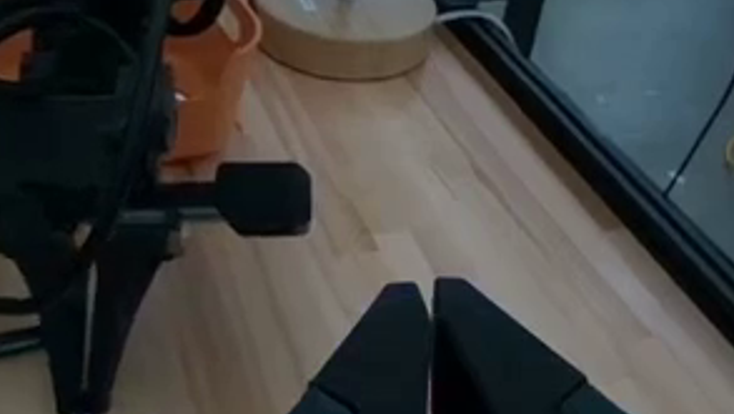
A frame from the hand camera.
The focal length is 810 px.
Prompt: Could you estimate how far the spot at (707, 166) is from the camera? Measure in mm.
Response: About 2108 mm.

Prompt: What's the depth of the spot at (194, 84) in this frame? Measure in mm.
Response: About 536 mm.

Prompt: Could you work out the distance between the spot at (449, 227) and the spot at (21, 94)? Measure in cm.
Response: About 26.4 cm.

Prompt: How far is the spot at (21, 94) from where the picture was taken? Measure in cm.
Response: About 27.1 cm.

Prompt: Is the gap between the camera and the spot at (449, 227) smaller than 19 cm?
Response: Nope.

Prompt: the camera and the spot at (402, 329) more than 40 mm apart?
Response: Yep.

